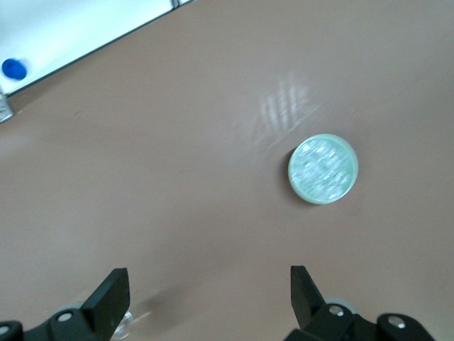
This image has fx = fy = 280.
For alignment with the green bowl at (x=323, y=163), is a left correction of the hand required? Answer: No
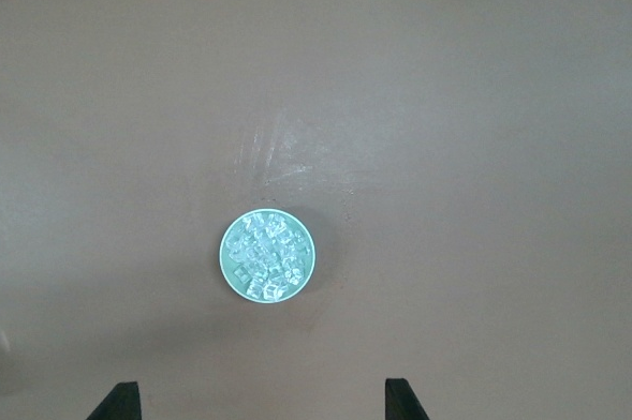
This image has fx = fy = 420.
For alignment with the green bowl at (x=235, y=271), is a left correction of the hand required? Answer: Yes
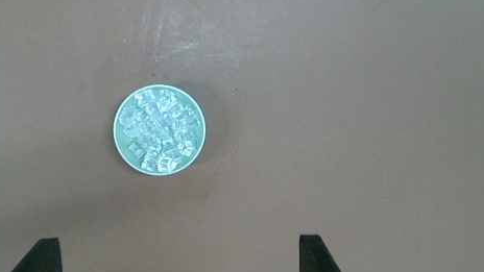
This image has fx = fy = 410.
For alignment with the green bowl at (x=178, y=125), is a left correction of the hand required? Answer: Yes
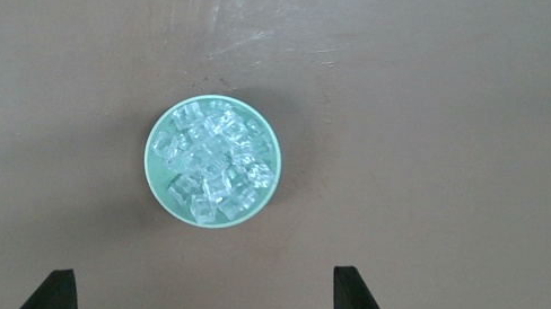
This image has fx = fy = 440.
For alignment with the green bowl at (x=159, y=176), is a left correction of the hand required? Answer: Yes
